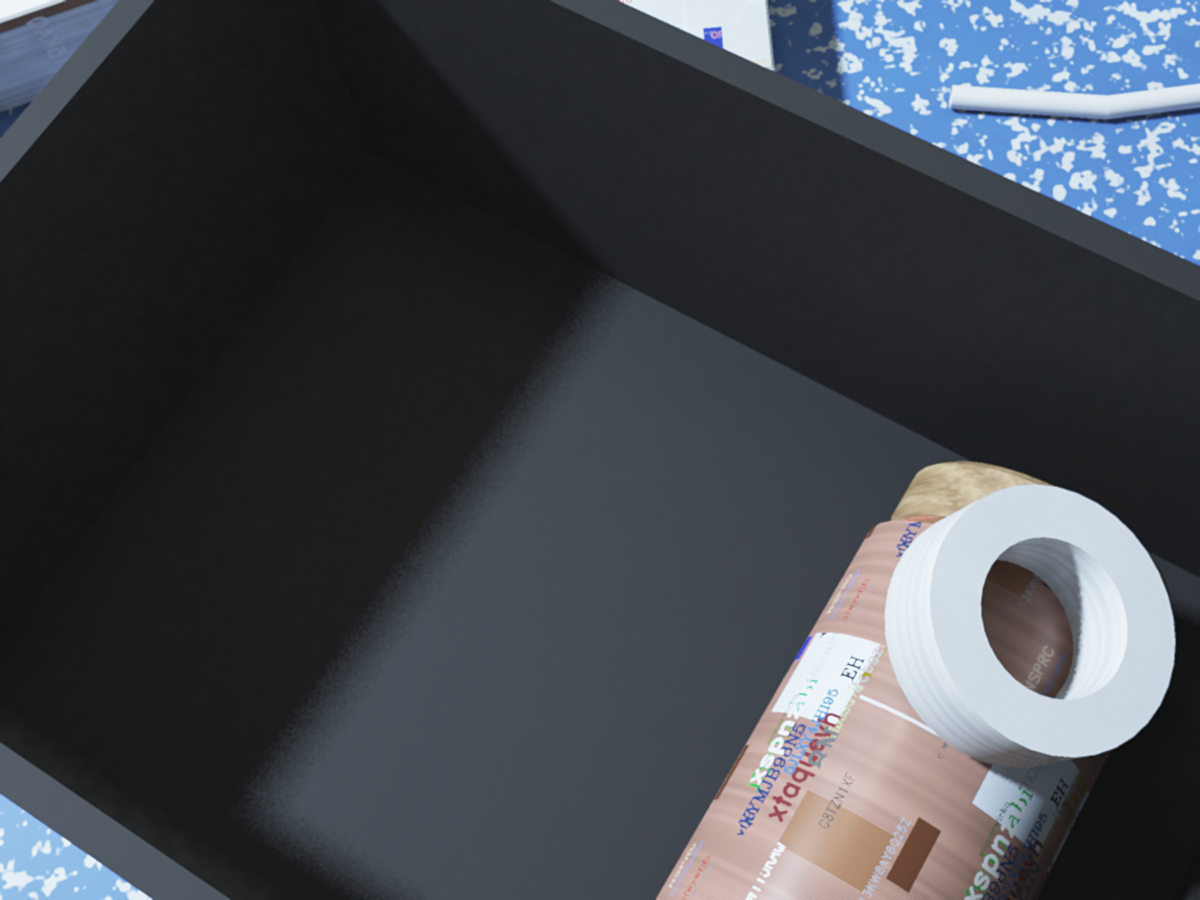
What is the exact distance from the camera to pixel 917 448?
0.41 meters

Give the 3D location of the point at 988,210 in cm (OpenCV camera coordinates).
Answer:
(7.7, -4.8, 30.7)

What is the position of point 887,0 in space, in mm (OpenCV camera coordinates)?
(88, -137, 471)

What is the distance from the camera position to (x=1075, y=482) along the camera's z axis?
0.39m

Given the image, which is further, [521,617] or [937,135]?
[937,135]

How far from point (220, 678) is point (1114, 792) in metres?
0.23

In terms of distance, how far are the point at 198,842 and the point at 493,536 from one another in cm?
10.7

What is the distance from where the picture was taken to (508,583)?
0.41 metres

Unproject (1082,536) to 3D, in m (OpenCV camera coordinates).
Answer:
(0.096, 0.017, 0.306)

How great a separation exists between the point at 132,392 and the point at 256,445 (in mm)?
37

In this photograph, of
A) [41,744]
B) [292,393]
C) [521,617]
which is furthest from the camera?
[292,393]

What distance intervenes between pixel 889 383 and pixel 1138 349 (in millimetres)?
86

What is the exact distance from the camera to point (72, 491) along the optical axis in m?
0.40

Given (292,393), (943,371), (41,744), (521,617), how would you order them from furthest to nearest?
(292,393)
(521,617)
(943,371)
(41,744)

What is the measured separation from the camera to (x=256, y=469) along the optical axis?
1.387 ft

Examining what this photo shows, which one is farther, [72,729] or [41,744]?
[72,729]

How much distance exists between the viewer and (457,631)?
401mm

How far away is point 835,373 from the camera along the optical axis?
0.41m

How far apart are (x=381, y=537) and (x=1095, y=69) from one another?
249 millimetres

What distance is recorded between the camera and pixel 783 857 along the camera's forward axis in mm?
309

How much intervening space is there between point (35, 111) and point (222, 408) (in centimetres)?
11.9

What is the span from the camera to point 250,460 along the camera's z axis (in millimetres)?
424

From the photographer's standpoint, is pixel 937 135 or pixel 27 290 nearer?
pixel 27 290
